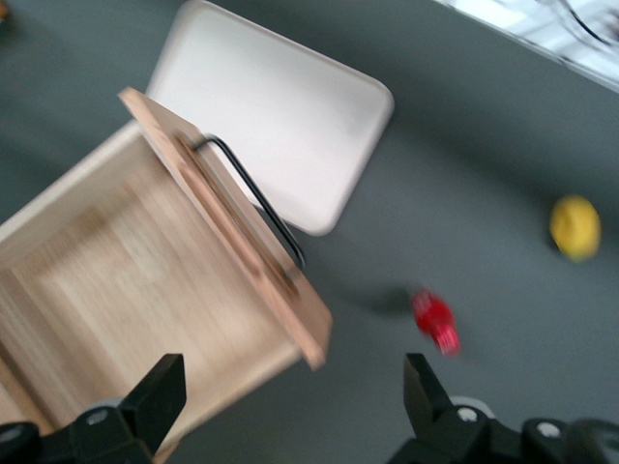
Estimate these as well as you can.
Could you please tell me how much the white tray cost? I'm sorry, but the photo doesn't show what the tray cost, so I can't tell.
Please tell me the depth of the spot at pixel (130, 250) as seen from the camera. 38.0cm or so.
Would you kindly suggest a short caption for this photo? Open wooden drawer on a grey surface
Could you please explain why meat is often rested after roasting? Resting helps the meat hold on to more of its juices when it is carved.
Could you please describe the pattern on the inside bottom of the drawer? It has a light wood grain with streaks in slightly different shades.
